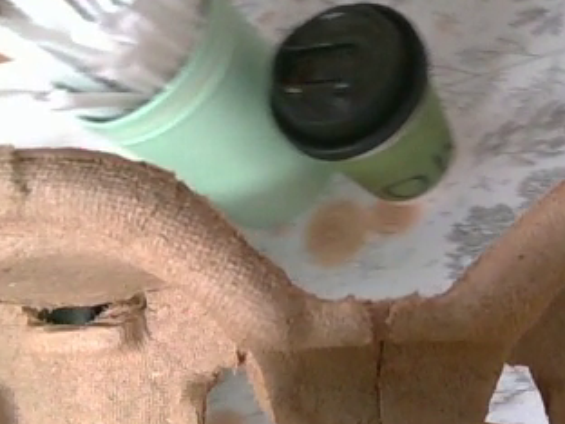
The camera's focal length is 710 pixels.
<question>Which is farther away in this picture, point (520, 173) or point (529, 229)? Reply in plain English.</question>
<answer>Given point (520, 173) and point (529, 229), the farther one from the lens is point (520, 173).</answer>
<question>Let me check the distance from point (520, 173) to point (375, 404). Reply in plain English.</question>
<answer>The distance separating point (520, 173) and point (375, 404) is roughly 37.2 centimetres.</answer>
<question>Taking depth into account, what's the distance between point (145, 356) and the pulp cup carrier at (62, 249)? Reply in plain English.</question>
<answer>As the crow flies, point (145, 356) to the pulp cup carrier at (62, 249) is 3.5 centimetres.</answer>
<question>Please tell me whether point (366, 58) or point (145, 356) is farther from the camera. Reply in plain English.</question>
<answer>Of the two, point (366, 58) and point (145, 356), the farther is point (366, 58).</answer>
